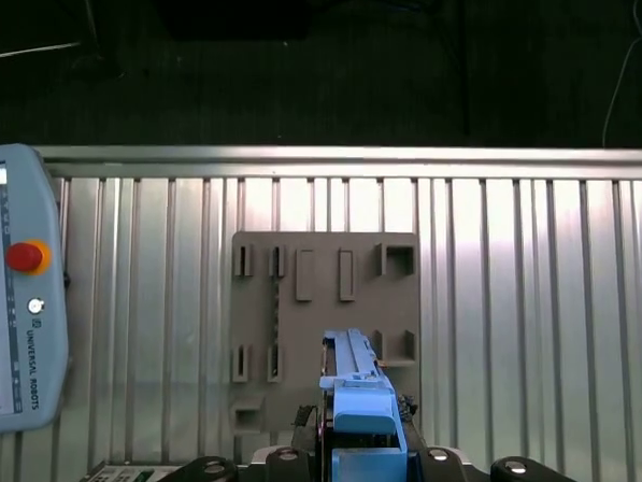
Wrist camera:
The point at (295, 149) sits 49 centimeters from the camera.
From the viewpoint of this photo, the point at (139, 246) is 48 centimeters away.
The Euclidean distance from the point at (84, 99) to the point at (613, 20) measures 170 centimeters.
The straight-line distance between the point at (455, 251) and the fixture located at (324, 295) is 16 centimeters.
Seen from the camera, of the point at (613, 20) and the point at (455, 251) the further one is the point at (613, 20).
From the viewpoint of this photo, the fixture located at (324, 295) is 47 centimeters away.
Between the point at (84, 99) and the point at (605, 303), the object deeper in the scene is the point at (84, 99).
